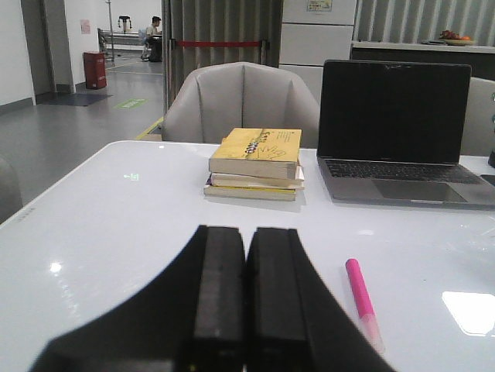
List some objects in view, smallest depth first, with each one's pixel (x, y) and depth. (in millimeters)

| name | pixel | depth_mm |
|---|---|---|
| pink marker | [366, 311] | 367 |
| yellow book | [256, 152] | 658 |
| beige chair | [11, 201] | 722 |
| black laptop | [390, 132] | 807 |
| beige chair | [478, 139] | 1063 |
| beige chair | [213, 101] | 1159 |

